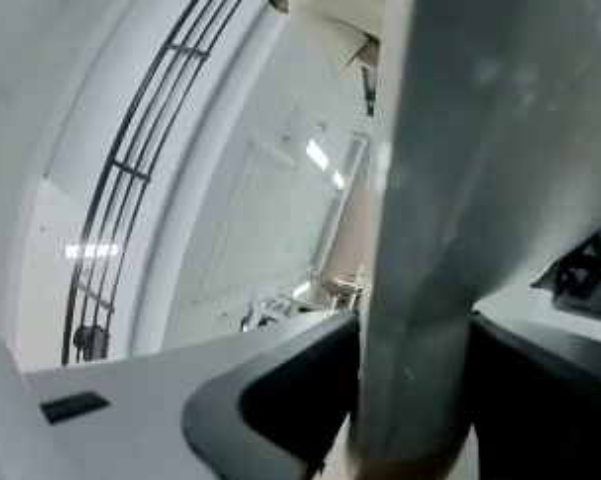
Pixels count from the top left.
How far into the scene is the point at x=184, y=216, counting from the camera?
272.5 cm
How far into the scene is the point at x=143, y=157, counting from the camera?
278.2 cm
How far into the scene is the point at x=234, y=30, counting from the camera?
248.6 cm
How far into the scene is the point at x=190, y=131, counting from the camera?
257.3 cm
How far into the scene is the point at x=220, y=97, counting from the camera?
257.3 cm
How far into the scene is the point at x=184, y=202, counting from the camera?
271.4 cm
